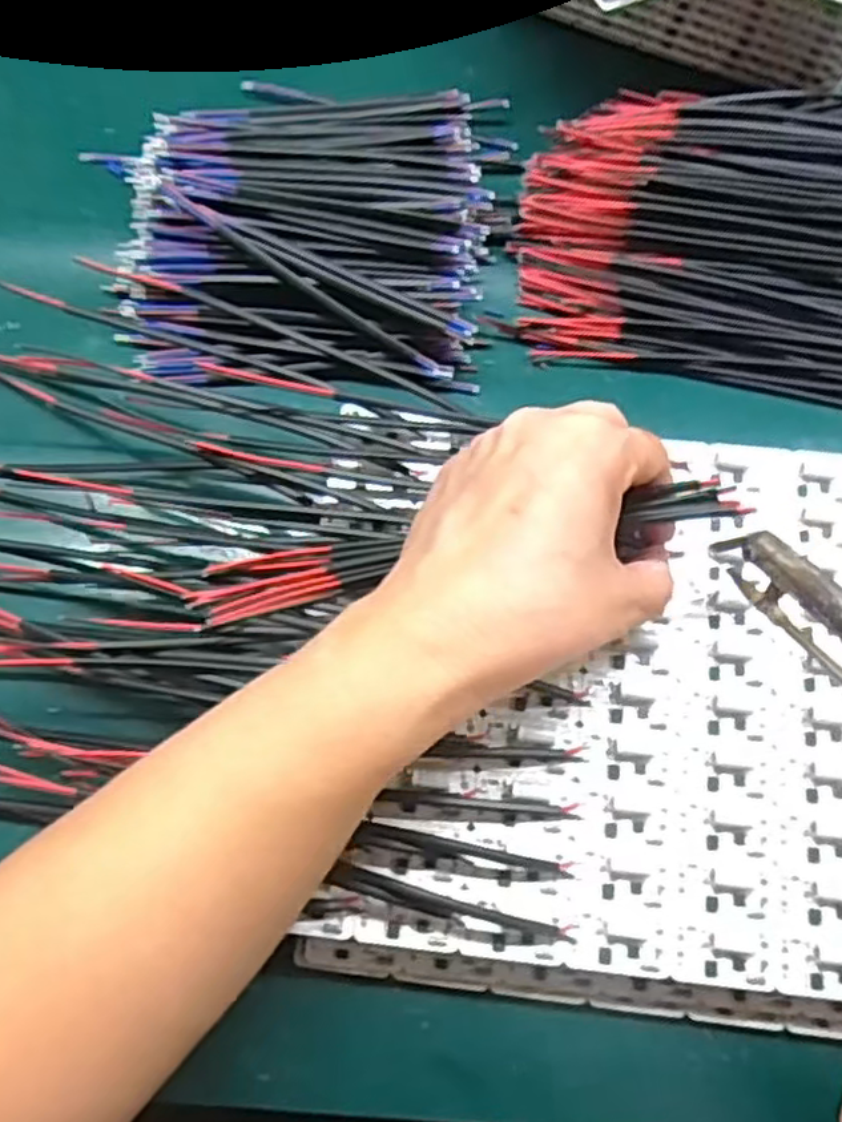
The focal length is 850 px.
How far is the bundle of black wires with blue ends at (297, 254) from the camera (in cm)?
38.7
